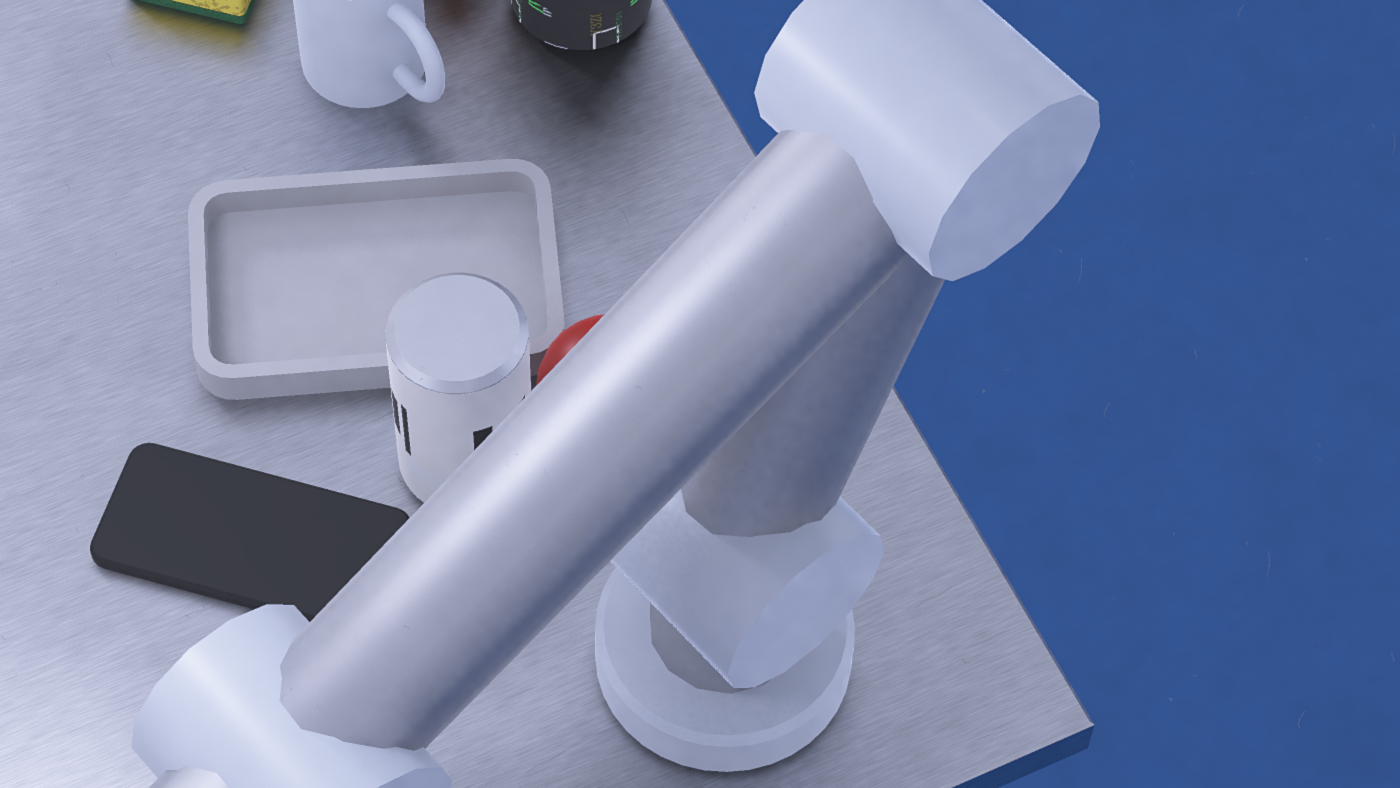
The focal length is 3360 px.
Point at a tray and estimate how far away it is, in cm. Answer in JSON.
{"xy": [347, 262], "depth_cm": 170.6}
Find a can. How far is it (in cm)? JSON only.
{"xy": [453, 372], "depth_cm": 153.4}
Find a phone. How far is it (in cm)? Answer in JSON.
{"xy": [236, 531], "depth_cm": 161.8}
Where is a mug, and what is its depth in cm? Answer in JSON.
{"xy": [368, 51], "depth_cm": 171.9}
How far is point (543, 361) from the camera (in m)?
1.625
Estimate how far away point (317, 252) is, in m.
1.708
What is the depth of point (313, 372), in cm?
165.1
